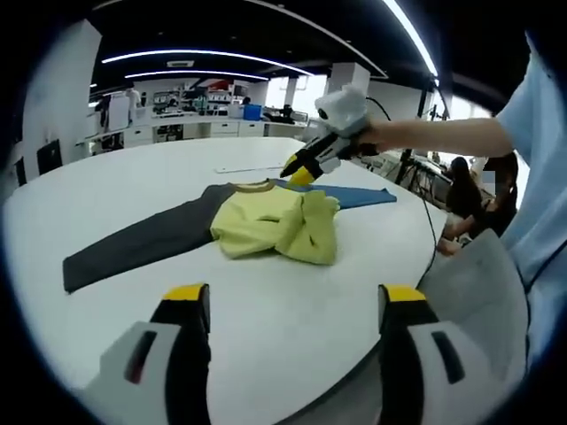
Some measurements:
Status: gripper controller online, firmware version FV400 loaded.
Please tell me the depth of the point at (359,196) as seen from the camera.

22.1 inches

in the picture how much farther away the yellow garment at (270,221) is than the round white table at (292,345)

6.4 inches

Nearer to camera: point (364,89), or the thin white strip at (248,168)?

the thin white strip at (248,168)

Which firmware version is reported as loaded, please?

FV400

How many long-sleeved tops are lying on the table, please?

There is one long-sleeved top on the table.

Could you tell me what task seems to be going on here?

Someone seems to be folding or arranging a piece of clothing with a hand-held gripper.

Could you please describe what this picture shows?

A wide-angle view of a workspace shows a long-sleeved top lying on a white table, with a person's arm holding a yellow-tipped gripper over it and people and equipment in the background.

What's the straight distance from the point at (359,196) over to the yellow garment at (270,221)?

13.6 inches

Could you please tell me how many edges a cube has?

A cube has twelve edges.

